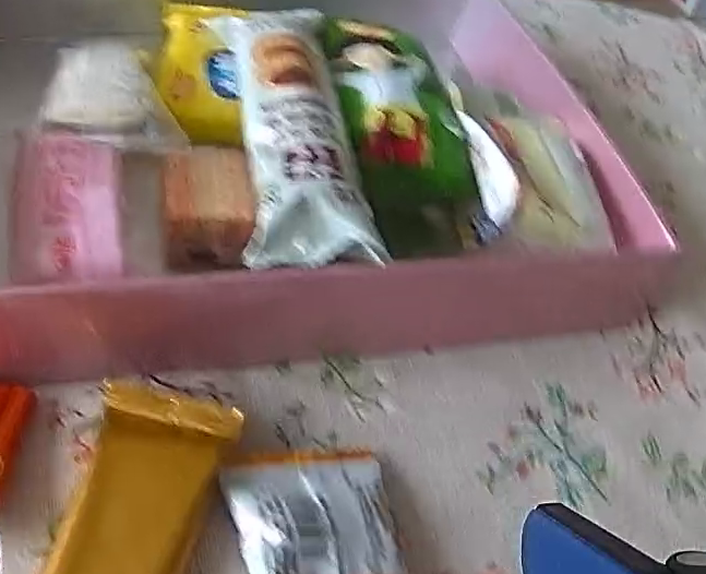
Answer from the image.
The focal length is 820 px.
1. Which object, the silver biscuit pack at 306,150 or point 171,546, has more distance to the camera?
the silver biscuit pack at 306,150
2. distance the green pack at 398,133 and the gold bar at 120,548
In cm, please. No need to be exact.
14 centimeters
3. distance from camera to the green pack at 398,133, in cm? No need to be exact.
23 centimeters
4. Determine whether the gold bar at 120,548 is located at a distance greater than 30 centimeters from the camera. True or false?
false
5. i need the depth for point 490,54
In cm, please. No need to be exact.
32 centimeters
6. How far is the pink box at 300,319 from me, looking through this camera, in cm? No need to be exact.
20 centimeters
